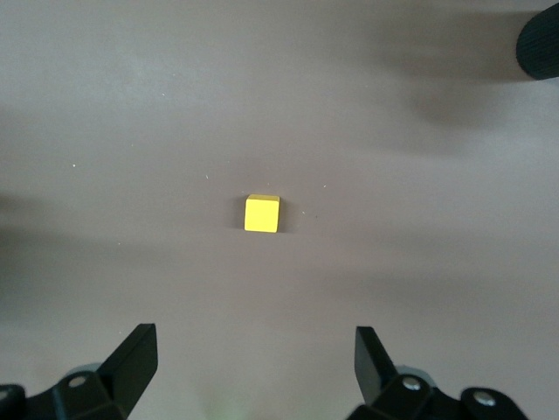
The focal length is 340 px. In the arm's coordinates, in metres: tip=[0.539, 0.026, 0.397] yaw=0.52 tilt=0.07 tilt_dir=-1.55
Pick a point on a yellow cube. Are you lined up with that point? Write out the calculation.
Yellow cube: at (263, 207)
Where the gripper would land: (280, 209)
Gap right in the image ~ -0.025 m
Gap up in the image ~ 0.002 m
Image right, in the arm's axes = (cos(yaw), sin(yaw)) = (cos(0.52), sin(0.52)) = (0.868, 0.497)
Image up, in the arm's axes = (-sin(yaw), cos(yaw)) = (-0.497, 0.868)
Move = gap right * image right + gap up * image up = -0.025 * (0.868, 0.497) + 0.002 * (-0.497, 0.868) = (-0.023, -0.011) m
Goal = tip + move = (0.539, 0.026) + (-0.023, -0.011) = (0.516, 0.015) m
Distance to move = sqrt((-0.023)**2 + (-0.011)**2) = 0.025 m
Lined up (within 0.02 m)? 0.025 >= 0.02, so no
